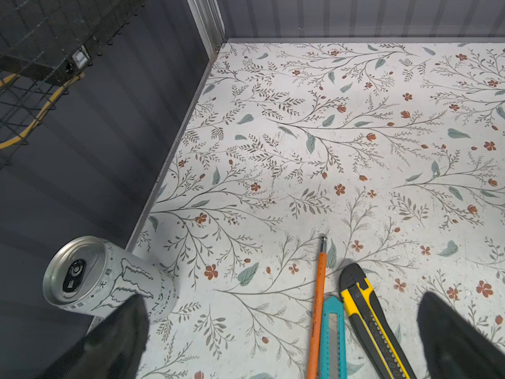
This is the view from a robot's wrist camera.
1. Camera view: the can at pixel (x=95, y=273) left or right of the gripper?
left
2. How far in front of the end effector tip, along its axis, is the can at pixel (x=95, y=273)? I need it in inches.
4.2
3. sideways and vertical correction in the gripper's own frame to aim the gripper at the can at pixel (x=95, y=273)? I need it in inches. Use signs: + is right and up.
[-6.1, -4.0]
